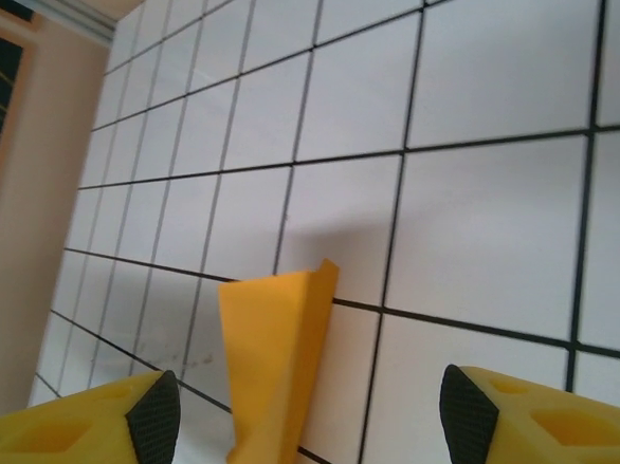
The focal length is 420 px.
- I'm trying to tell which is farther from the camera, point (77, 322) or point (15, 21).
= point (15, 21)
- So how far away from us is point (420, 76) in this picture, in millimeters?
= 269
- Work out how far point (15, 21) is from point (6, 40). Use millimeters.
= 36
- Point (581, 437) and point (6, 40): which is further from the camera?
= point (6, 40)
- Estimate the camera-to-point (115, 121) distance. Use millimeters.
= 623
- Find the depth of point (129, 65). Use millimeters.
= 630
